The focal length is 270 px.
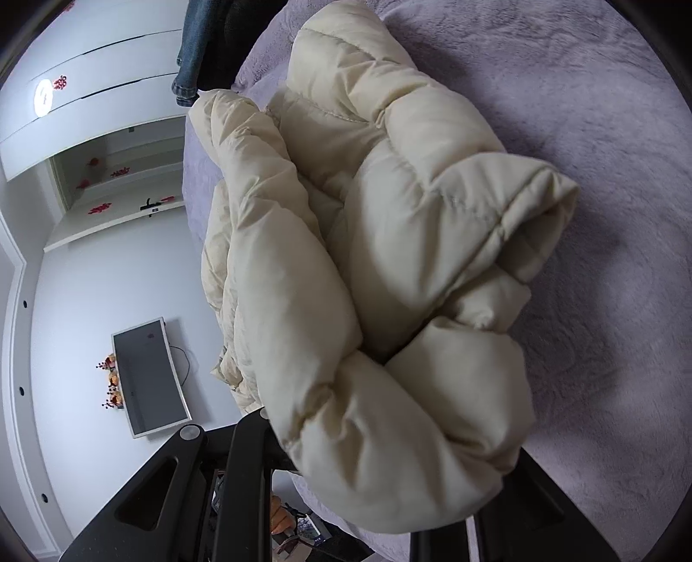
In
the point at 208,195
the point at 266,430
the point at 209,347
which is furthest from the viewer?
the point at 209,347

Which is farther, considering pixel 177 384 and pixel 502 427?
pixel 177 384

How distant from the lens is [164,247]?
6.541ft

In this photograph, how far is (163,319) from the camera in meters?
1.67

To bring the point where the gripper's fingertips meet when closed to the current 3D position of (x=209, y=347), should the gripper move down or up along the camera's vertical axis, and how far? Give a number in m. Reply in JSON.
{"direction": "down", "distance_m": 0.343}

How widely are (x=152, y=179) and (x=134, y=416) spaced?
2712 mm

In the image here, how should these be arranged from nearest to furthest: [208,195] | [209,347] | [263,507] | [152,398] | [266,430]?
[263,507] → [266,430] → [208,195] → [152,398] → [209,347]

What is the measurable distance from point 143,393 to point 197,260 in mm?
1192

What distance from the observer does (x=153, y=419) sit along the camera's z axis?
1.23m

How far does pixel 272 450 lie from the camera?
0.07 metres

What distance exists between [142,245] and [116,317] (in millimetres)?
737

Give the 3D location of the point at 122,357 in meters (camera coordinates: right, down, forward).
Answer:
(-1.496, 0.441, 1.356)

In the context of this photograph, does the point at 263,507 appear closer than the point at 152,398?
Yes

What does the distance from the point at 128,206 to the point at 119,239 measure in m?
0.39

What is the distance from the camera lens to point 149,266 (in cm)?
184.4

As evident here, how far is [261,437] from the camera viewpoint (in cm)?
6.8

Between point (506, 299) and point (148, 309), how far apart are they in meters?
2.19

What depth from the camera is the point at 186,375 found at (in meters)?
1.52

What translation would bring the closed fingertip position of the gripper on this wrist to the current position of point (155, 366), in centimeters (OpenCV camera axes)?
(-123.2, 45.1, 130.3)

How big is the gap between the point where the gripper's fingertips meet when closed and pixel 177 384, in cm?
175.4

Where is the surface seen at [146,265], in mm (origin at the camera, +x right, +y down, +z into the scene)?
(-1637, -236, 1842)

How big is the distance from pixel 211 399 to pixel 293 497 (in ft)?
2.66

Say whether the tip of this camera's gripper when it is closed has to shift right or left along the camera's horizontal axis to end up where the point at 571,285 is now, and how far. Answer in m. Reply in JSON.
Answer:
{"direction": "right", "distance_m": 0.092}

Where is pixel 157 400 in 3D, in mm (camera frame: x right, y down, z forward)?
(-1154, 675, 1310)

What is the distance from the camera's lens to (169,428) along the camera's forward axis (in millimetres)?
1251

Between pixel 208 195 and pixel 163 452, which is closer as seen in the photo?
pixel 163 452

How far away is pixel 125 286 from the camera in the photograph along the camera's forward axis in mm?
1663
